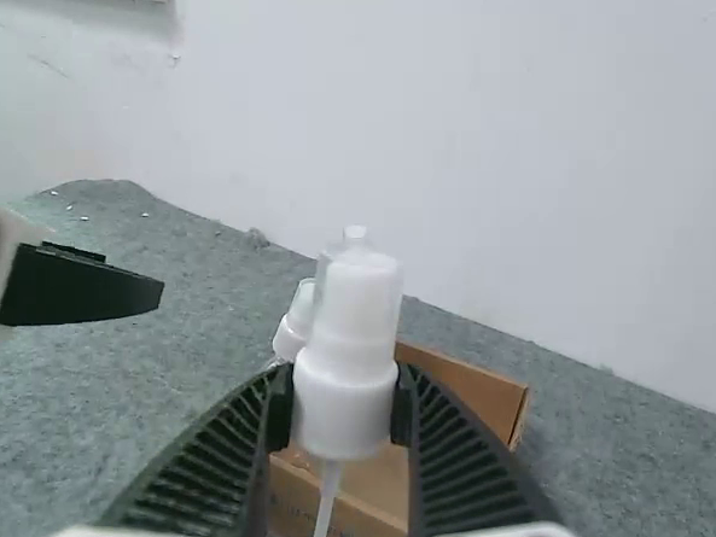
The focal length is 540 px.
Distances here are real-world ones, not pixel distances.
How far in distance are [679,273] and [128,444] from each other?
1.669ft

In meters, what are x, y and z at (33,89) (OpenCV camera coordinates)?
(-0.555, -0.306, 0.951)

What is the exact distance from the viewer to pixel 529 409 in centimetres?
45.4

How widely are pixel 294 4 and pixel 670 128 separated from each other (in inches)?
17.02

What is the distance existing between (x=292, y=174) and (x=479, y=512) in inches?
26.53

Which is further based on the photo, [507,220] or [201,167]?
[201,167]

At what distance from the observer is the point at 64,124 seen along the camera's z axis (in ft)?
3.08

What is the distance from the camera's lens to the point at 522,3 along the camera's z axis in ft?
1.69

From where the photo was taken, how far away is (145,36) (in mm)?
779

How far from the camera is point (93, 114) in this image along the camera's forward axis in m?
0.89

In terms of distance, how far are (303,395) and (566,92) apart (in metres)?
0.50

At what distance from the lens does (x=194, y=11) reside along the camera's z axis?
720 mm

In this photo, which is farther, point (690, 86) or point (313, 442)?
point (690, 86)

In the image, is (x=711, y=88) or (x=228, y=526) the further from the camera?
(x=711, y=88)

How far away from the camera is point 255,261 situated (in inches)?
27.64

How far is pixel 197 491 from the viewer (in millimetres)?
87

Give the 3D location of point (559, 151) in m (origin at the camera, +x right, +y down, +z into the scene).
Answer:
(0.204, -0.119, 0.545)

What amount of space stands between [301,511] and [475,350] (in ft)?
0.91

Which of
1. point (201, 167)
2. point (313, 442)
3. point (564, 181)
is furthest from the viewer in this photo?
point (201, 167)

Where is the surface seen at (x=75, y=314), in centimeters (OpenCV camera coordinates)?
(-8.9, 1.4, 17.6)

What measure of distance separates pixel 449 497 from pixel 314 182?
25.62 inches

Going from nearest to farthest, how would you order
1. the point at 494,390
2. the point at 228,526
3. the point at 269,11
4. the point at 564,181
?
the point at 228,526, the point at 494,390, the point at 564,181, the point at 269,11

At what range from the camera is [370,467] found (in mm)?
384
